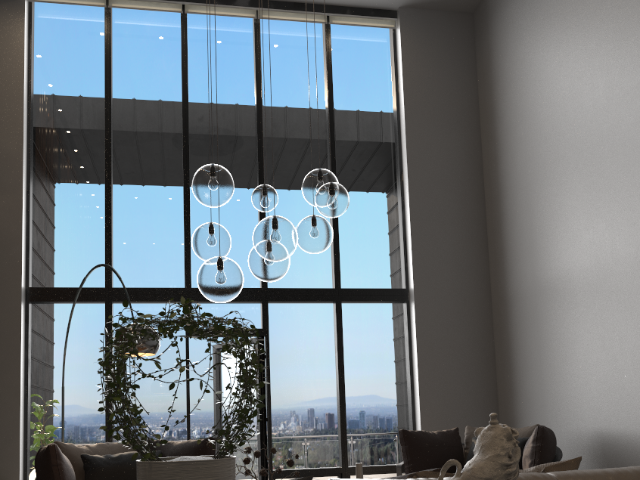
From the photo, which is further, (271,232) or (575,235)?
(575,235)

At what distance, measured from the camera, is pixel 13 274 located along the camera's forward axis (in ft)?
22.5

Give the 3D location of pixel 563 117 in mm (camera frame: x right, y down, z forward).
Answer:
(2312, -1135, 6647)

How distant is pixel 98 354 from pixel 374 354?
3.11 metres

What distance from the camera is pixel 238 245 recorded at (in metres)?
7.70

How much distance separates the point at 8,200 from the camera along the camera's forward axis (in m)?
7.05

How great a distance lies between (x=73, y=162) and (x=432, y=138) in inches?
164

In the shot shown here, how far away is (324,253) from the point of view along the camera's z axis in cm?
789

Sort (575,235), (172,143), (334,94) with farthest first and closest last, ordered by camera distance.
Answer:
1. (334,94)
2. (172,143)
3. (575,235)

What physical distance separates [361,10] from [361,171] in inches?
77.2

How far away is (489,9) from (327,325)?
13.7 feet

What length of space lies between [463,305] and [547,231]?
1427mm

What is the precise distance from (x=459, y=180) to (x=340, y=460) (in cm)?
362

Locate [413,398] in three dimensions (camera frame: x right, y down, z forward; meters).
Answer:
(1.09, 1.83, 7.51)

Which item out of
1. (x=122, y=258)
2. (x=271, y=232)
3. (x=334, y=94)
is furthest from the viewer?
(x=334, y=94)

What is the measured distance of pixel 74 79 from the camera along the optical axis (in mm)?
7852

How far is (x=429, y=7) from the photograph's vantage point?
8.68 meters

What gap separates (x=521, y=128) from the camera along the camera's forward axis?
293 inches

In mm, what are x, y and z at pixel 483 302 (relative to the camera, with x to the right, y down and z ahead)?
(1916, 739, 7829)

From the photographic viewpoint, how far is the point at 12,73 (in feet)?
24.4

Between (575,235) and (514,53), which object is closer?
(575,235)

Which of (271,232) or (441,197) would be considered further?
(441,197)

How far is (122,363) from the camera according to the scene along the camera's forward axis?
1.40 meters
